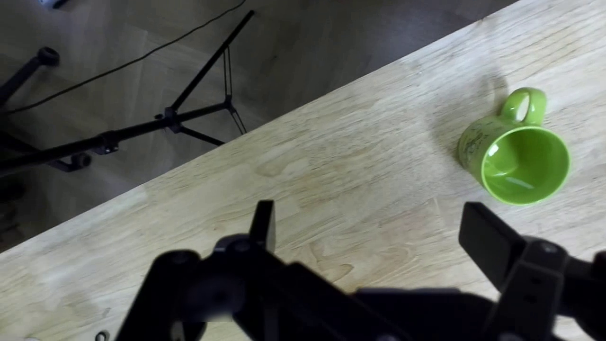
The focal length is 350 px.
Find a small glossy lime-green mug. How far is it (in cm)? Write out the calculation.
Pixel: (526, 161)
Edges: (492, 115), (552, 194)
Size in the image = √((552 - 492)² + (194 - 115)²) = 99 px
True size ≈ 11.0 cm
Depth = focal length × true size / size in the image = 350 × 11.0 / 99 = 38.9 cm
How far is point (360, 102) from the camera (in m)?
0.460
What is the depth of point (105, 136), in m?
0.600
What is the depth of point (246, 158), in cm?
50.8
